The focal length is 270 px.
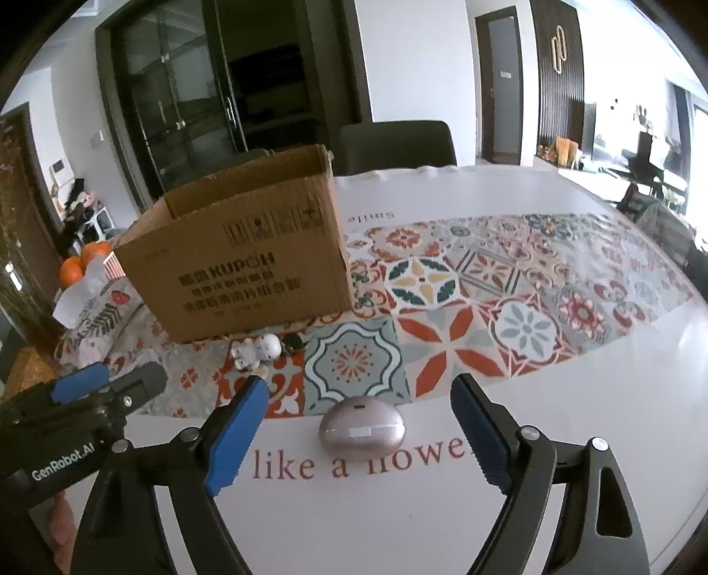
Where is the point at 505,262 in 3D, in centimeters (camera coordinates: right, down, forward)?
(19.5, -5.6, 32.2)

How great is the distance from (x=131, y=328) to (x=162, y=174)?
159.7 centimetres

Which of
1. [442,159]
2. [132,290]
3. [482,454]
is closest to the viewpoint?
[482,454]

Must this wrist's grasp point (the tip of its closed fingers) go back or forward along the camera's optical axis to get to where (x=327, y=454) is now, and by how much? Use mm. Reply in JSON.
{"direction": "forward", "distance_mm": 59}

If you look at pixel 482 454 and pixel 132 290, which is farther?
pixel 132 290

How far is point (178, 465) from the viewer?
0.054 meters

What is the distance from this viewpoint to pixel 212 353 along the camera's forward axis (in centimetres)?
27.5

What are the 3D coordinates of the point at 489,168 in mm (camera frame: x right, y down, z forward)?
(351, -365, 605)

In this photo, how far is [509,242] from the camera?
1.161 ft

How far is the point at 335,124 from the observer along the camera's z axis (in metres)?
1.370

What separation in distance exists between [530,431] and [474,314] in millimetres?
214

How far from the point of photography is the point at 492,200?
0.459m

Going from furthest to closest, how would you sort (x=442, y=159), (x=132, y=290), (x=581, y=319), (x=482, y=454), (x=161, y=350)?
(x=442, y=159) > (x=132, y=290) > (x=161, y=350) > (x=581, y=319) > (x=482, y=454)

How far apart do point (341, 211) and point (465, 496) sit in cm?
46.6

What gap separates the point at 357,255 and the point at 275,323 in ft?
0.489

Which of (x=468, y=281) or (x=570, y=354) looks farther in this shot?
(x=468, y=281)

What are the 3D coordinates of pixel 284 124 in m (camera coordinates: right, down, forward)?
(-0.446, -1.091, 1.353)

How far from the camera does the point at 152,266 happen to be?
20.7cm

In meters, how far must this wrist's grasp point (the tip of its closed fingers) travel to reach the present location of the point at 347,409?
0.070

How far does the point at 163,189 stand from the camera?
1353 millimetres

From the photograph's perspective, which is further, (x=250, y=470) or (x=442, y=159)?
(x=442, y=159)

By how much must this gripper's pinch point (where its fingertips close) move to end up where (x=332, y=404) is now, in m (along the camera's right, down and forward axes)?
(-0.022, 0.048, 0.091)

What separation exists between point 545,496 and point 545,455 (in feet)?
0.051

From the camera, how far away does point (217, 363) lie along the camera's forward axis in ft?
0.866

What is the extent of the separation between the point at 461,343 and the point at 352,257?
0.626 feet

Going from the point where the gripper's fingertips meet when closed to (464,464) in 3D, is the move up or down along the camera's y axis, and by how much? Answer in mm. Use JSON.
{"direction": "down", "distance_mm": 83}

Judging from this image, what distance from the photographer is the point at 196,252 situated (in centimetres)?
20.9
